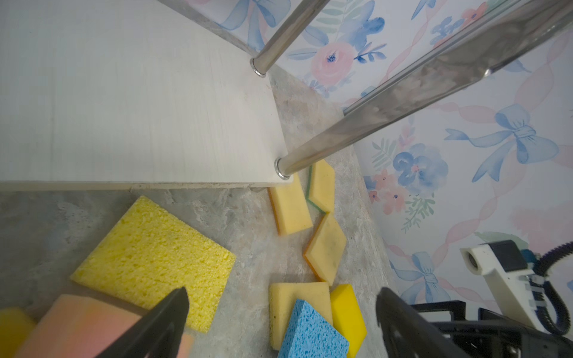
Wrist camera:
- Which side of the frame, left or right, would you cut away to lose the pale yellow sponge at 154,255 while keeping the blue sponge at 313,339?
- Left
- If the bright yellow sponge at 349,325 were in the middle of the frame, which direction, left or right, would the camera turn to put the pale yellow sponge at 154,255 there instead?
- Left
